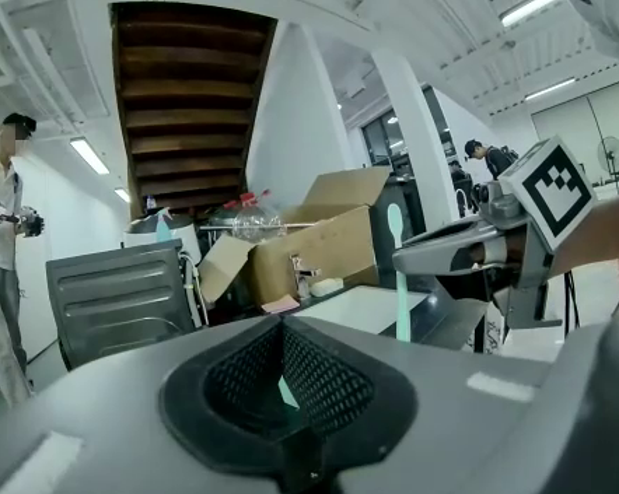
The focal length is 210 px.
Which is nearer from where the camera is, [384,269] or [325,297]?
[325,297]

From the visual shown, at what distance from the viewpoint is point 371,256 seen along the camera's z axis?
1000 mm

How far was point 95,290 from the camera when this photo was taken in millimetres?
495

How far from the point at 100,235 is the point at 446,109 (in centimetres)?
823.7

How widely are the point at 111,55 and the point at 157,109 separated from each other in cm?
58.4

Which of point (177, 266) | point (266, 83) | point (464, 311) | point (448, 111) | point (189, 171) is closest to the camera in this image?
point (464, 311)

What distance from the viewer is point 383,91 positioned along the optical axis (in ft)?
15.528

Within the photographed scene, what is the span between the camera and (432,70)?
2.091m

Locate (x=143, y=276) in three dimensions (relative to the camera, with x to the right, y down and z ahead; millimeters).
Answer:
(-554, 117, 590)

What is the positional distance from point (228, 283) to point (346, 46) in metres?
4.540

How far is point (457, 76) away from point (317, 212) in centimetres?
349.0

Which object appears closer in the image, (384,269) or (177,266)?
(177,266)

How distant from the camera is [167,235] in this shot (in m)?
0.939

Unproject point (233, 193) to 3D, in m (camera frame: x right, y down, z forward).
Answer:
(-0.920, -0.638, 2.382)

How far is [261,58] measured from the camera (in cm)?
129.7

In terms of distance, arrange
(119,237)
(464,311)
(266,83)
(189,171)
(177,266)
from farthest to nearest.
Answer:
(119,237) > (189,171) > (266,83) > (177,266) > (464,311)

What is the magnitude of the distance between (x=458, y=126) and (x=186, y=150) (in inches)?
247.83

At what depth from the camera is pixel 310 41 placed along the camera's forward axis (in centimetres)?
110.5

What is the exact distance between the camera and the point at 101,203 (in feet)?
8.422

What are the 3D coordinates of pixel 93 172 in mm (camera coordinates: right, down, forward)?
(-3358, -1064, 2154)

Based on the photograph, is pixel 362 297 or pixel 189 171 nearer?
pixel 362 297

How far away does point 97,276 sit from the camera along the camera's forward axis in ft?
1.636

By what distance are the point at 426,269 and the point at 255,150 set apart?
231.3 centimetres
